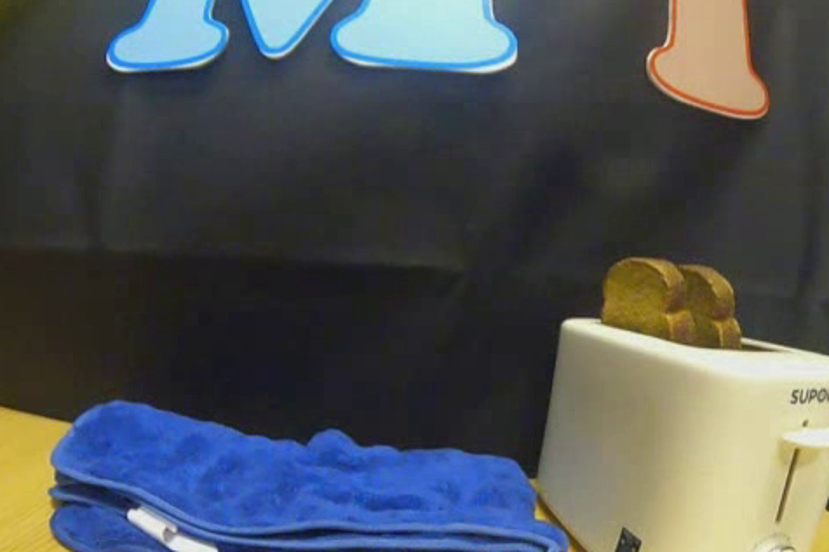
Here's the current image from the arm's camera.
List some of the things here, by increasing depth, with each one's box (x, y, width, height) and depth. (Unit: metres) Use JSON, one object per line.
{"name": "brown bread slice", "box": [679, 265, 63, 83], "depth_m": 0.320}
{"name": "brown bread slice", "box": [601, 258, 92, 85], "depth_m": 0.339}

